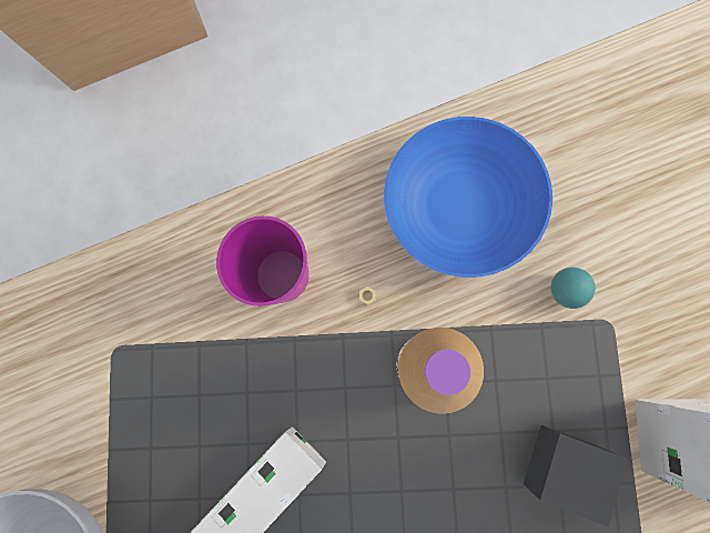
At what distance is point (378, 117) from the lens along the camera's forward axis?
53.97 inches

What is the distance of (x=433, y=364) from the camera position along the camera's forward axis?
0.357 meters

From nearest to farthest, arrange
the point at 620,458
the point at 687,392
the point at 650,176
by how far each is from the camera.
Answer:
the point at 620,458 < the point at 687,392 < the point at 650,176

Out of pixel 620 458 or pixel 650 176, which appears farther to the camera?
pixel 650 176

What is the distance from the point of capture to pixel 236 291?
0.467 meters

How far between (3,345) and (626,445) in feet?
2.070

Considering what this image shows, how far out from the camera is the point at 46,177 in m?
1.405

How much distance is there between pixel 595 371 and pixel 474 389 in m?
0.186

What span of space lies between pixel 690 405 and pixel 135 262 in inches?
21.16

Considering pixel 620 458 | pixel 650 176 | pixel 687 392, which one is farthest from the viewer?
pixel 650 176

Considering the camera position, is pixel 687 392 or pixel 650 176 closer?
pixel 687 392

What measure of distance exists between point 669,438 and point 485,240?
9.18 inches

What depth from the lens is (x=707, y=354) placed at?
507mm

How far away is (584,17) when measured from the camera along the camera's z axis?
1.379 metres

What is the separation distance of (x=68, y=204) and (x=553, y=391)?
51.88 inches

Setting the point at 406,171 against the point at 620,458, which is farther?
the point at 406,171

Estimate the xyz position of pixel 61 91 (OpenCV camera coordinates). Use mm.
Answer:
(-800, -476, 1443)

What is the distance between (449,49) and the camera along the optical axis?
1.389 meters

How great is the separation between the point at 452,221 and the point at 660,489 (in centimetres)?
31.6

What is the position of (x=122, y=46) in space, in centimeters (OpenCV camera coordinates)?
(-59.2, -56.1, 134.9)

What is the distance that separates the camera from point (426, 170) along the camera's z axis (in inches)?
21.47

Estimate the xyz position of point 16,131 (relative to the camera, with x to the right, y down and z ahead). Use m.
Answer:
(-0.917, -0.365, 1.433)

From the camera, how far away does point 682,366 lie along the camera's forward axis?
19.95 inches
